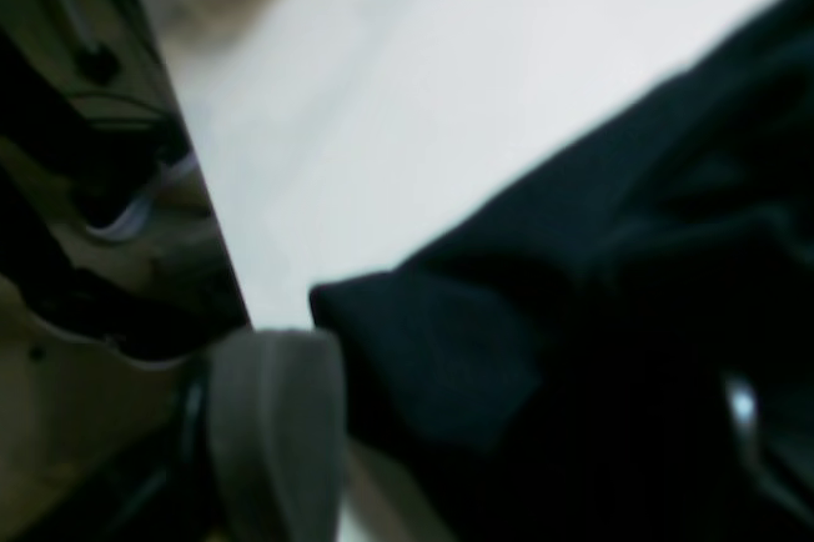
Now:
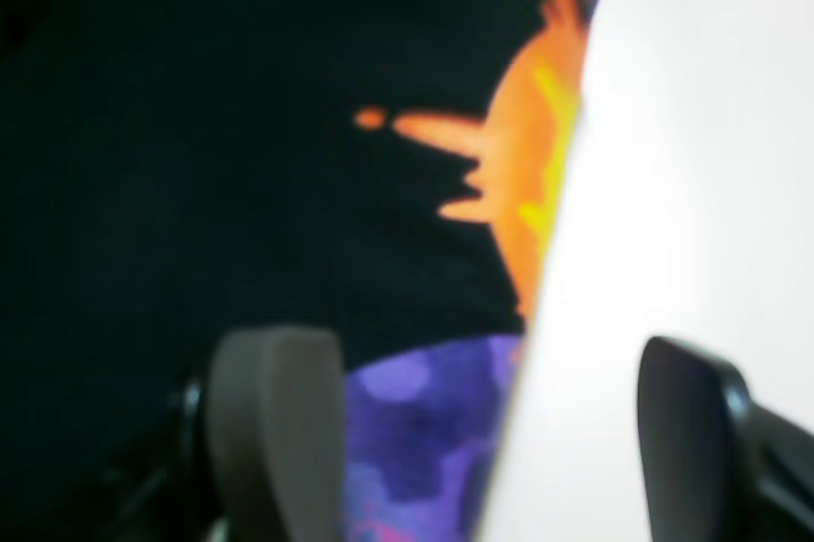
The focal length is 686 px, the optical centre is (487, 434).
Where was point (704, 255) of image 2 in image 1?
out of view
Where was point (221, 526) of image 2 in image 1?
moved
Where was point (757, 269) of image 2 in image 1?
out of view
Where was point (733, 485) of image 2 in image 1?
on the gripper
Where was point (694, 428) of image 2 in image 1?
on the gripper
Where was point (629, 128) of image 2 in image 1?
out of view
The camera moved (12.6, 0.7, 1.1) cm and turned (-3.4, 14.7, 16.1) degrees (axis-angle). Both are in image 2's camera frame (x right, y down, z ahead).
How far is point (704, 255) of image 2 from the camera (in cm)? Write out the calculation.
Same point in image 1: out of view, so can't triangulate
Depth ≈ 20.5 cm
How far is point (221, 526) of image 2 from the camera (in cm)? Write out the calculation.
Same point in image 1: it moved, so can't triangulate
Depth ≈ 8.6 cm
